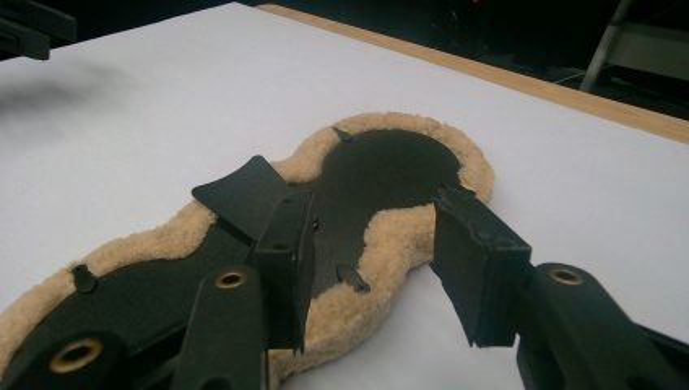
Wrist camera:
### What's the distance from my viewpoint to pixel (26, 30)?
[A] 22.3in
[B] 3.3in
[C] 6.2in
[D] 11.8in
[D]

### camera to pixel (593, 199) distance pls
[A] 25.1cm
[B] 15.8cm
[A]

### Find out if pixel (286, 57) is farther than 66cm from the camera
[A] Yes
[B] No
[B]

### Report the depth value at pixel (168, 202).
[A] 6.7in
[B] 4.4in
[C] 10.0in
[C]

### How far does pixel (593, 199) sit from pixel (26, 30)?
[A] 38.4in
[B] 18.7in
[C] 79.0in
[B]

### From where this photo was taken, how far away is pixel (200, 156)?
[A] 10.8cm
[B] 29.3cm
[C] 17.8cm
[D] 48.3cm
[B]

